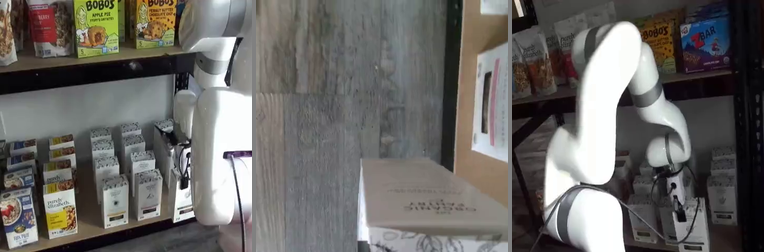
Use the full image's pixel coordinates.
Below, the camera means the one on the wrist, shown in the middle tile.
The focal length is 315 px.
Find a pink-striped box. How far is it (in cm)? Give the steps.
Position in the image: (501, 105)
Endpoints: (496, 47), (496, 158)
Size in the image = 158 − 47 = 111 px
True size ≈ 12.1 cm
Depth = focal length × true size ÷ size in the image = 315 × 12.1 ÷ 111 = 34.3 cm
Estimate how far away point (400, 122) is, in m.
0.476
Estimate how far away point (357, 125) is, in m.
0.473
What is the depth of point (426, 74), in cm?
47.2
